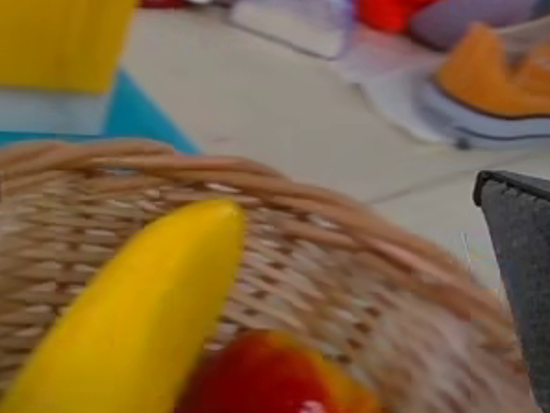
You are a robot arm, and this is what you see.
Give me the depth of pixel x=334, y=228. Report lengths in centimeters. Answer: 23.5 cm
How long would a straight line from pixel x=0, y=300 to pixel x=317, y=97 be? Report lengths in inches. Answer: 13.9 in
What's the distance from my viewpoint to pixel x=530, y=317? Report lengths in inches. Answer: 3.8 in
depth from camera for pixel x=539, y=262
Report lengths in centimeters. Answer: 9.4 cm
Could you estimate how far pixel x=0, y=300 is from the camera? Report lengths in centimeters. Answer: 21.7 cm
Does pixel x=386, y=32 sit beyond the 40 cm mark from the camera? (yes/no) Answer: yes
